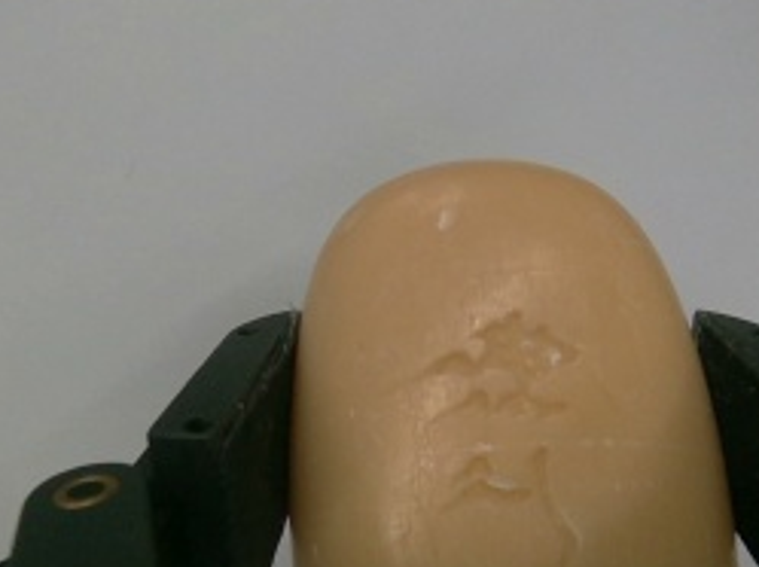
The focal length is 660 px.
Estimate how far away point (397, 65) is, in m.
0.233
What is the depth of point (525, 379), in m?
0.077
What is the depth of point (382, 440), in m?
0.075
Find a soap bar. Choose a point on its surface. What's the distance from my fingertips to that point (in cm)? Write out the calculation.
Where the fingertips would meet: at (483, 364), depth ≈ 11.4 cm
Soap bar: at (513, 513), depth ≈ 7.1 cm
Ahead = object depth − fingertip depth = 7.1 − 11.4 = -4.3 cm
Right of the fingertips ≈ 0.0 cm
Down from the fingertips ≈ 1.3 cm
Distance = √(ahead² + right² + down²) = √((-4.3)² + 0.0² + 1.3²) = 4.5 cm
